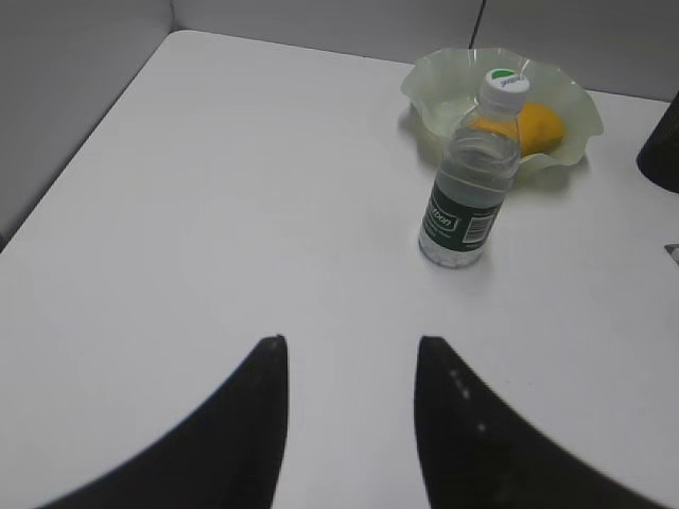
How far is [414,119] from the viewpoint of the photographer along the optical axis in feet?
2.014

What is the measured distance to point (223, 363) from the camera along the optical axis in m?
0.382

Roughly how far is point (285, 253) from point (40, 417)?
213 mm

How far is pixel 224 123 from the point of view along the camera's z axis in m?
0.575

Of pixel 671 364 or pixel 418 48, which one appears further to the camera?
pixel 418 48

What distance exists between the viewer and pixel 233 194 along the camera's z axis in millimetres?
501

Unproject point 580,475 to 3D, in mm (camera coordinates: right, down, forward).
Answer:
(31, 31, 68)

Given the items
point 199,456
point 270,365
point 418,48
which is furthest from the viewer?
point 418,48

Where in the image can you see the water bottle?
(467, 191)

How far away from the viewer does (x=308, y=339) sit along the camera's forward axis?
0.401 meters

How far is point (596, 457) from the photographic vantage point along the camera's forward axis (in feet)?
1.180

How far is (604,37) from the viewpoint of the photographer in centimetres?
65.0

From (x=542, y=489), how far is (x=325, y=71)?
0.650 meters

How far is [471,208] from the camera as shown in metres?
0.401

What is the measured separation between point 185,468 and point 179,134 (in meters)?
0.527

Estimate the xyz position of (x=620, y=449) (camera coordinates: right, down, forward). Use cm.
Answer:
(19.5, 14.8, 36.5)

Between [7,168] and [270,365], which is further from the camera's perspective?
[7,168]

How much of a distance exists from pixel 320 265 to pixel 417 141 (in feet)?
0.701
